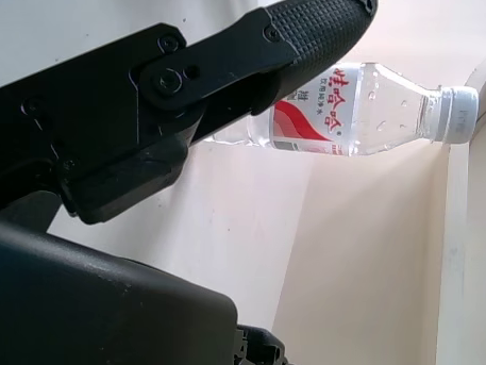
Prompt: width of the cap at column 458, row 101?
Response: 2.0 centimeters

Prompt: Determine the distance from the bottle at column 356, row 111 to the cap at column 458, row 101.
Response: 5.7 centimeters

Prompt: The cap at column 458, row 101 — real length?
Response: 3.3 centimeters

